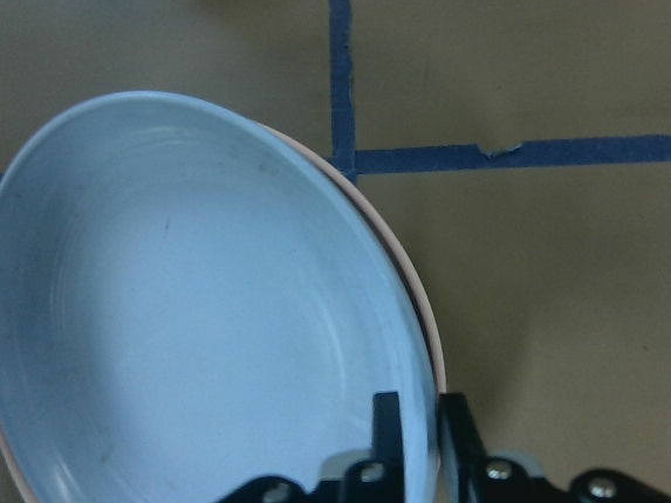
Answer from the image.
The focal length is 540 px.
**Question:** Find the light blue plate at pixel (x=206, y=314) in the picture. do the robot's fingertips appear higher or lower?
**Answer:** lower

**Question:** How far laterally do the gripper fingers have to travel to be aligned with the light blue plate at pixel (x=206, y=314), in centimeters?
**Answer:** left 7.4

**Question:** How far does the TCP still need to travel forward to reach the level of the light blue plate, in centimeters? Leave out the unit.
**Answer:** 3.8

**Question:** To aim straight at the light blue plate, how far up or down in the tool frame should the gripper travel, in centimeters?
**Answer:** up 2.6

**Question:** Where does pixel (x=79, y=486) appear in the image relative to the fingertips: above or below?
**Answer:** below

